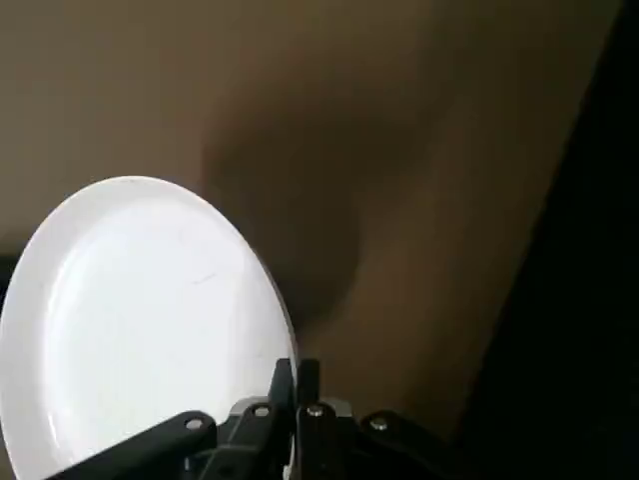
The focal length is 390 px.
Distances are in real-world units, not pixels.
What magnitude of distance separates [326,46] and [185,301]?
280 millimetres

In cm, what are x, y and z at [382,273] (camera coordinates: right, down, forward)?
(7.6, 3.9, 47.7)

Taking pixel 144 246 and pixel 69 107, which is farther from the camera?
pixel 69 107

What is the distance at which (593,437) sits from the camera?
473 millimetres

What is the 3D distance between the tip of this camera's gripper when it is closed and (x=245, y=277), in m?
0.047

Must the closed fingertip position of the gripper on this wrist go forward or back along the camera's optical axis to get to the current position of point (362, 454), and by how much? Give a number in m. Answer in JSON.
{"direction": "back", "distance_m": 0.055}

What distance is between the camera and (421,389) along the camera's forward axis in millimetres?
591

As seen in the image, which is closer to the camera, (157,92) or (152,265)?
(152,265)

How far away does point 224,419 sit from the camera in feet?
0.562

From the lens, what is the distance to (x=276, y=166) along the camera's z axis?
0.378m

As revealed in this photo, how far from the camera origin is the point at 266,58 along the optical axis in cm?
33.8

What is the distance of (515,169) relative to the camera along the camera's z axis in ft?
1.611

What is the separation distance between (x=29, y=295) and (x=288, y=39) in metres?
0.277

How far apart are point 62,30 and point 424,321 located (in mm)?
497

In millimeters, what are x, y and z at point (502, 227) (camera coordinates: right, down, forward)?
(246, -19, 522)

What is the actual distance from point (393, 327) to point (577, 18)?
1.401 ft

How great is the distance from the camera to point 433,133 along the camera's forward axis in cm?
42.7

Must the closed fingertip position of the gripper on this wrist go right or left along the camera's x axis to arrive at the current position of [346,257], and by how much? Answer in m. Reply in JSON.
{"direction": "right", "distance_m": 0.039}

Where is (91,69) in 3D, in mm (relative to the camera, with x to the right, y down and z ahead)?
(-177, -133, 296)

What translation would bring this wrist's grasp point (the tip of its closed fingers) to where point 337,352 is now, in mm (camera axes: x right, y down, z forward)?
(31, 89, 346)

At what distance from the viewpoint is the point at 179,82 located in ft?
1.055

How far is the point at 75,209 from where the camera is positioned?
0.177m

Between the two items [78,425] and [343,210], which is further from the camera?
[343,210]

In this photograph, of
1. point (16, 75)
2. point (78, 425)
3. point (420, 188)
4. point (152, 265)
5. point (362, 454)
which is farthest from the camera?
point (420, 188)

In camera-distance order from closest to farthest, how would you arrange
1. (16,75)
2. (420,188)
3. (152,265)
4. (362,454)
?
(362,454) → (152,265) → (16,75) → (420,188)

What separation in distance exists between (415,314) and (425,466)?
1.492ft

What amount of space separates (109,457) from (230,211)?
303 millimetres
